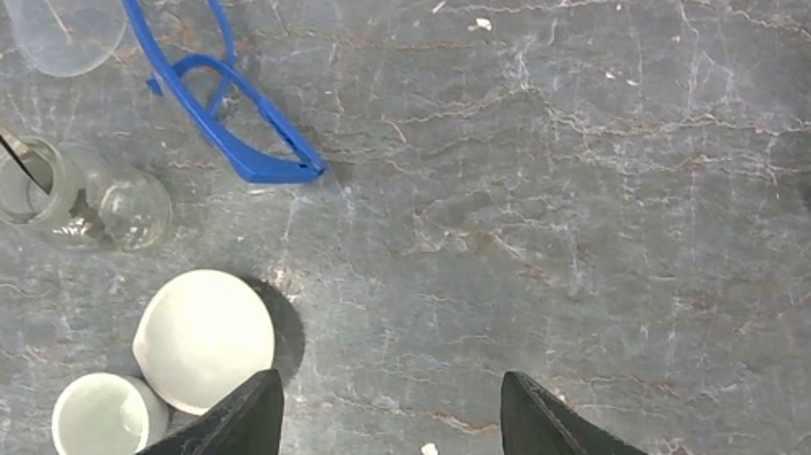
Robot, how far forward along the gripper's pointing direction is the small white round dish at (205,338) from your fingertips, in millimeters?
About 96 mm.
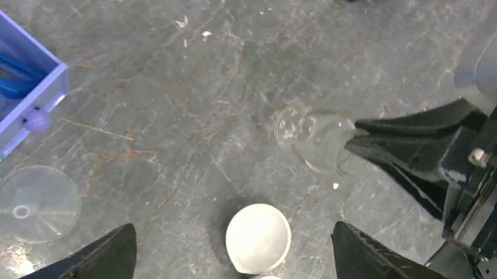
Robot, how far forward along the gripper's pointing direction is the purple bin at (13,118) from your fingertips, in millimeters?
About 106 mm.
